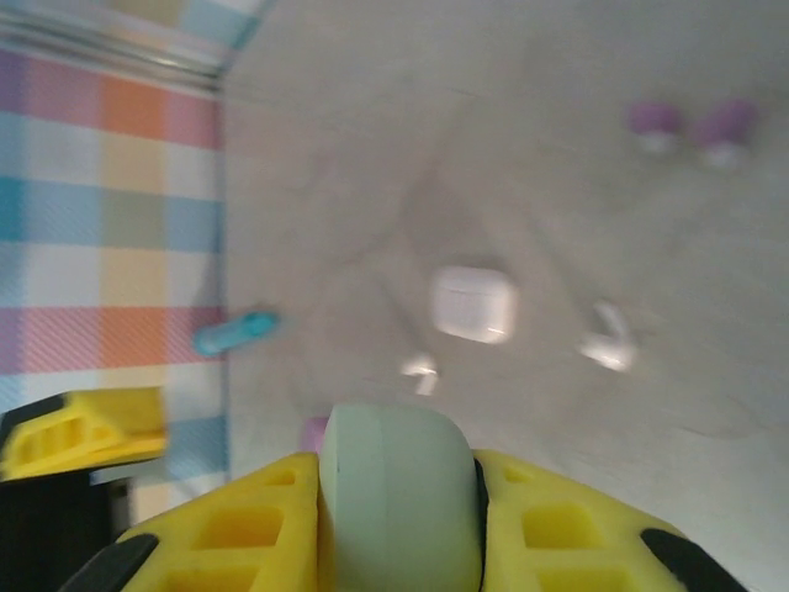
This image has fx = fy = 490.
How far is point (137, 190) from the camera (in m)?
0.732
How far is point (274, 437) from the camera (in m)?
0.582
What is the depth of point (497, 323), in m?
0.284
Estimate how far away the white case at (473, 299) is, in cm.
29.9
